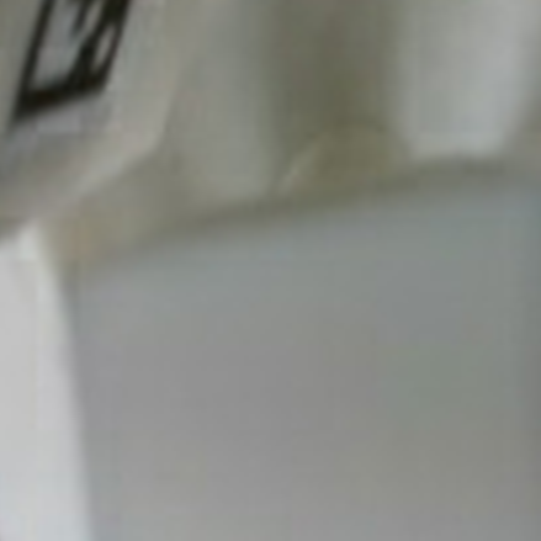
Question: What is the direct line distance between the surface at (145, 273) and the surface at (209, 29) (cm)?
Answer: 8.2 cm.

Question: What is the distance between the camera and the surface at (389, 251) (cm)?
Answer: 6.3 cm.

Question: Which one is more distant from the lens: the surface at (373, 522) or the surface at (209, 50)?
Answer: The surface at (209, 50).

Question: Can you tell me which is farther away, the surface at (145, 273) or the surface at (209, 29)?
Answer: The surface at (209, 29).

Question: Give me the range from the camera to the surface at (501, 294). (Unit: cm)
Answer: 6.3 cm.

